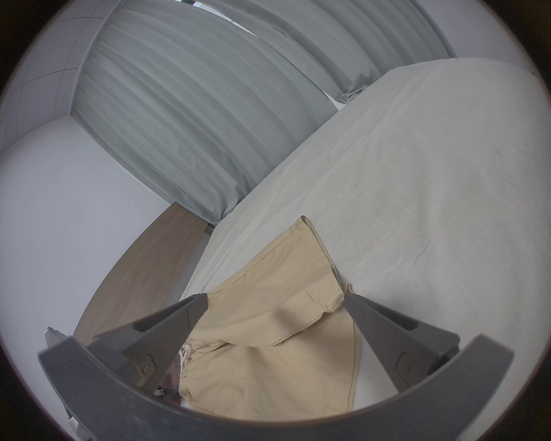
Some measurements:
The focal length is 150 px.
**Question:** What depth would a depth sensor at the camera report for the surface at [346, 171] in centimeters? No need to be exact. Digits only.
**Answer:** 31

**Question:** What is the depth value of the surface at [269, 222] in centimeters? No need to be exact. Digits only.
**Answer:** 47

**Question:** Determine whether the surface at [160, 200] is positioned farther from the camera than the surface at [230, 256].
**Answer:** Yes

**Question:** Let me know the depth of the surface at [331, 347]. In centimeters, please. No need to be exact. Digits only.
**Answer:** 13

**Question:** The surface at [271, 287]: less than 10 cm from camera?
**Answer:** No

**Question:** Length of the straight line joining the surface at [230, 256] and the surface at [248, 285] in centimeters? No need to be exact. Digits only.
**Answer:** 26

